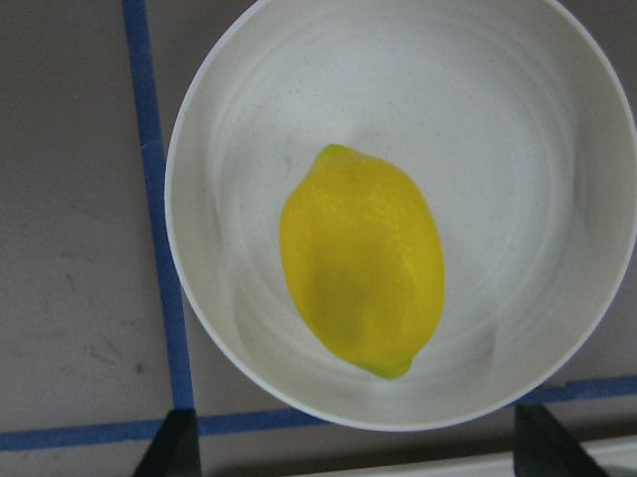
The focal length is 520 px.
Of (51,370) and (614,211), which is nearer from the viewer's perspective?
(614,211)

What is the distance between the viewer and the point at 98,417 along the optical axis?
251 mm

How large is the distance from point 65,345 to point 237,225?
100 millimetres

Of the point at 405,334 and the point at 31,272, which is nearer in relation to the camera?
the point at 405,334

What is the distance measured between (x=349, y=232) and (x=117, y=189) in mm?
117

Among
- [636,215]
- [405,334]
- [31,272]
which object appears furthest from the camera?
[31,272]

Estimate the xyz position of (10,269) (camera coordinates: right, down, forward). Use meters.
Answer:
(-0.142, 0.014, 0.239)

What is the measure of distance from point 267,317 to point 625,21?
0.686 ft

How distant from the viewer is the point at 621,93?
21.4 cm

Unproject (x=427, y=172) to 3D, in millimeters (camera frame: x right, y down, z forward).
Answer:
(50, -30, 237)

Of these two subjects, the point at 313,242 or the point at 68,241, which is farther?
the point at 68,241

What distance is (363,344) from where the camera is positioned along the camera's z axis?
0.192 meters

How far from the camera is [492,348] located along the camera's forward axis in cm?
24.2

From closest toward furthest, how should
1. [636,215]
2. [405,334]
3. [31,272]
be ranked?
[405,334] → [636,215] → [31,272]

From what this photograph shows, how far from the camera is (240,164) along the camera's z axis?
23.0 centimetres

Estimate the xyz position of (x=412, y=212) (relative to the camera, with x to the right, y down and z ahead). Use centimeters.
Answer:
(3.3, -0.9, 18.5)

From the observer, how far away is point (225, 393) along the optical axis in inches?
9.89

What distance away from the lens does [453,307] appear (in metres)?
0.244

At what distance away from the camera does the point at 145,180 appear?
0.236 metres

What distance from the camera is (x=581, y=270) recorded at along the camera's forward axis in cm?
23.3

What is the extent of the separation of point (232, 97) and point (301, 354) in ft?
0.385

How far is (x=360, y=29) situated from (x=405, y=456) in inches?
7.97

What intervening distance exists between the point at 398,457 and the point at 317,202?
147 mm
